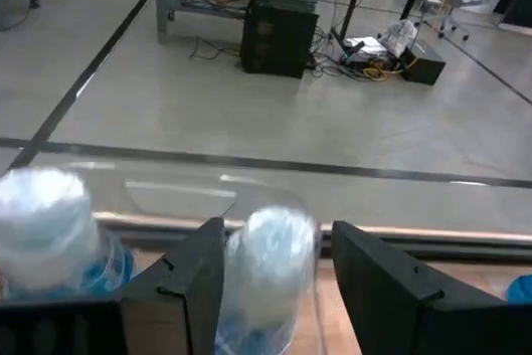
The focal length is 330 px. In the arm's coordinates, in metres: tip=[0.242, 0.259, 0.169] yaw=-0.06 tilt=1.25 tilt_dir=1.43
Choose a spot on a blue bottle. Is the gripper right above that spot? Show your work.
Blue bottle: pixel (269, 256)
Going straight down, the gripper lands at: (283, 234)
Error right in the picture ≈ -0.005 m
Error up in the picture ≈ -0.007 m
Picture right, in the arm's axes = (cos(yaw), sin(yaw)) = (cos(-0.06), sin(-0.06)) = (0.998, -0.060)
Picture up, in the arm's axes = (-sin(yaw), cos(yaw)) = (0.060, 0.998)
Move = error right × picture right + error up × picture up = -0.005 × (0.998, -0.060) + (-0.007) × (0.060, 0.998) = (-0.005, -0.007) m
Target = tip + move = (0.242, 0.259) + (-0.005, -0.007) = (0.237, 0.252) m
Distance to move = √((-0.005)² + (-0.007)²) = 0.009 m
Lined up (within 0.02 m)? 0.009 < 0.02, so yes
